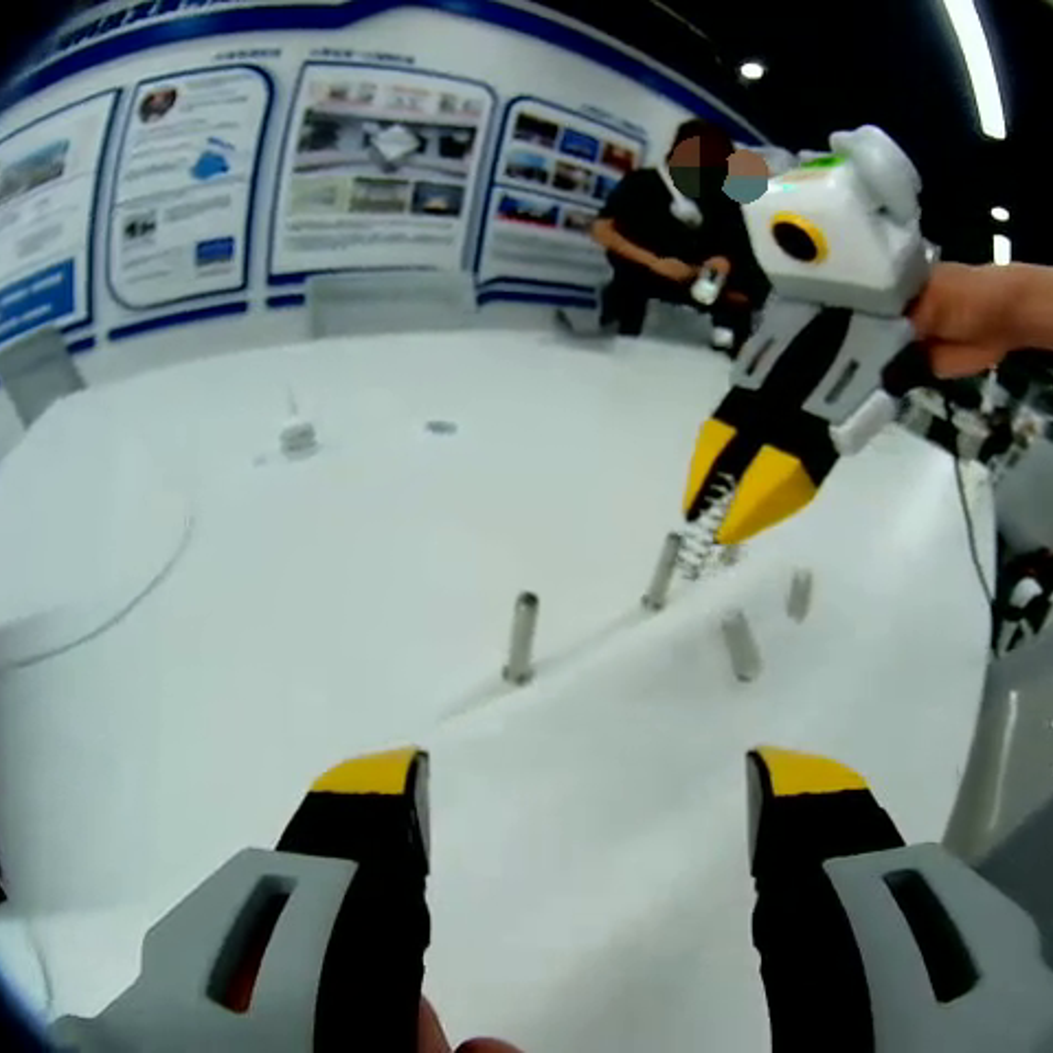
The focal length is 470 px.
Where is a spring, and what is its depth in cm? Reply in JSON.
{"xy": [707, 525], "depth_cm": 20.1}
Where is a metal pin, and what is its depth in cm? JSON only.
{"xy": [744, 659], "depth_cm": 28.8}
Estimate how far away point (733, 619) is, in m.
0.312
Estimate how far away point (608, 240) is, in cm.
129.8
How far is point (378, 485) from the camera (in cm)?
38.4
